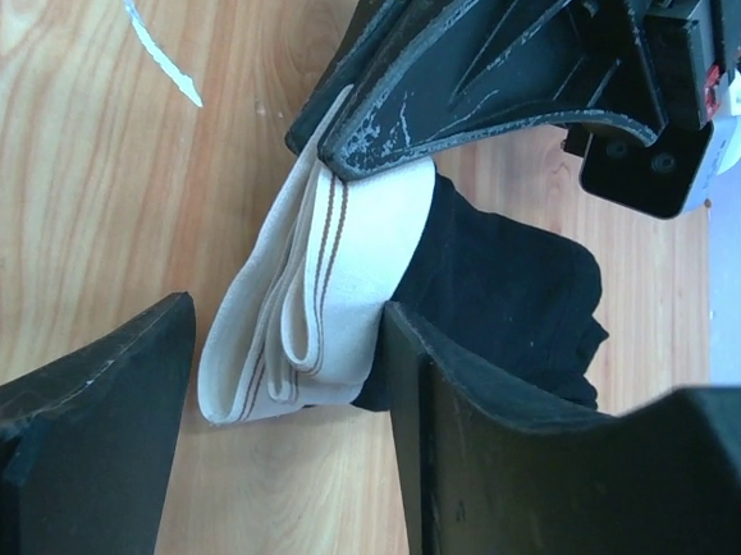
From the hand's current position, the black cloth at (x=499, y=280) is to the right.
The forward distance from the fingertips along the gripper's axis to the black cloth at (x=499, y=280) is 7.5 centimeters.
